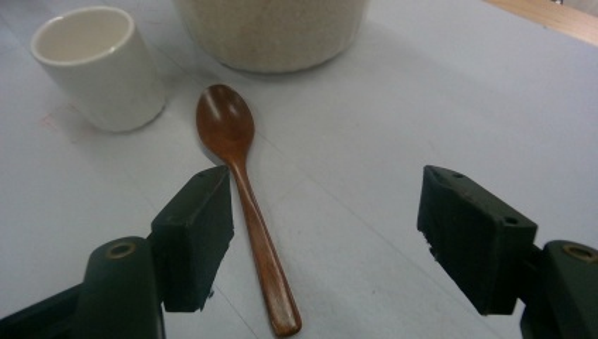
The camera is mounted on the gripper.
Say whether the white cup at pixel 99,67 sits closer to the lens than the rice container at pixel 272,33 does.
Yep.
What distance is the spot at 384,65 from the camera at?
Approx. 0.281 m.
What's the additional depth of the wooden spoon at pixel 243,187 compared with the spot at 484,229?
Approx. 0.136 m.
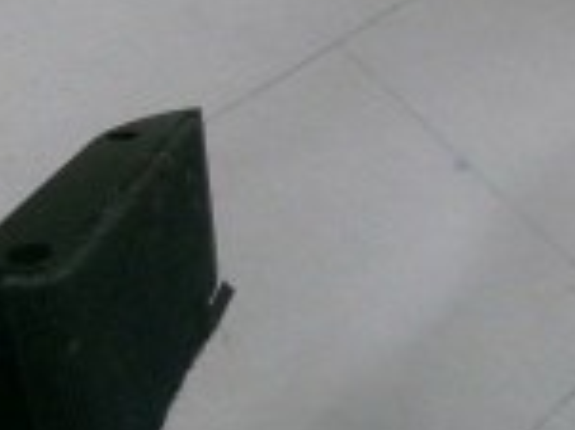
Say whether the spot at 462,409 sits closer to the lens than the spot at 196,279 does.
Nope.
What distance is the spot at 268,241 from the camera at?
Approx. 0.165 m.
What's the additional depth of the spot at 515,112 compared with the spot at 62,412?
Approx. 0.099 m.
